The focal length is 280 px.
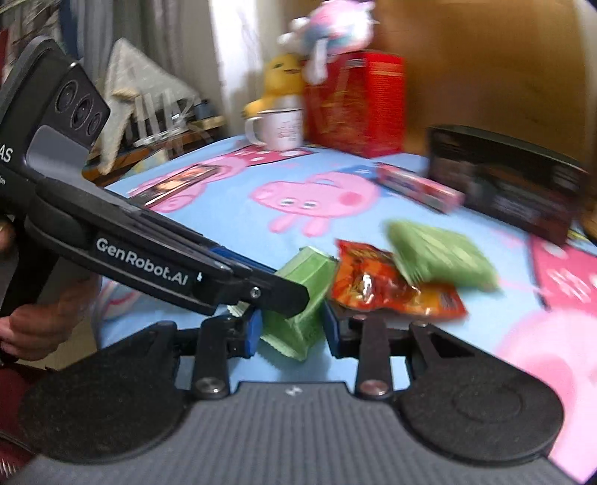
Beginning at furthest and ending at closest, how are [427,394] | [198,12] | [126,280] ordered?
[198,12] > [126,280] > [427,394]

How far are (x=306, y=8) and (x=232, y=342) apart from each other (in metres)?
0.779

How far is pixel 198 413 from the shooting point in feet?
0.156

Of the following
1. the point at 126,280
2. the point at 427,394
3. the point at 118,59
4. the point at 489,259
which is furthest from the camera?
the point at 118,59

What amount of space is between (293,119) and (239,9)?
1.800 feet

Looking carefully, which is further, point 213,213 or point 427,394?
point 213,213

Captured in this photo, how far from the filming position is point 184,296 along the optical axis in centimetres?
8.9

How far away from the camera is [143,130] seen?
75.2 centimetres

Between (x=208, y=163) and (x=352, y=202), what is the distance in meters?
0.346

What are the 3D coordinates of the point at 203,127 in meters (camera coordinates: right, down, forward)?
(-0.284, -0.356, 0.799)

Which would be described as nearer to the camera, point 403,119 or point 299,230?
point 299,230

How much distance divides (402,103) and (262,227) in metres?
0.382

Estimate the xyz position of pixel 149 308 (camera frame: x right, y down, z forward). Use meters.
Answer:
(-0.113, 0.054, 0.194)

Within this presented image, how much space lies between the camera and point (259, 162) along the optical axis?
490 millimetres

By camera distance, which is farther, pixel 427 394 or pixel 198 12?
pixel 198 12

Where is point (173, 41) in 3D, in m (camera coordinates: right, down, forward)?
(-0.503, -0.838, 0.868)

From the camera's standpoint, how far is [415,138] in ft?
1.631

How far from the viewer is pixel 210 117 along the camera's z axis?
0.823 m

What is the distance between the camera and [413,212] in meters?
0.275

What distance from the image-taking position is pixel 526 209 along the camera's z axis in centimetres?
21.2

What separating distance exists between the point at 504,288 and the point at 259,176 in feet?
1.194

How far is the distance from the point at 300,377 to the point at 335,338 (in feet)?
0.181

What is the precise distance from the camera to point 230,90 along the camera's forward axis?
2.572 ft
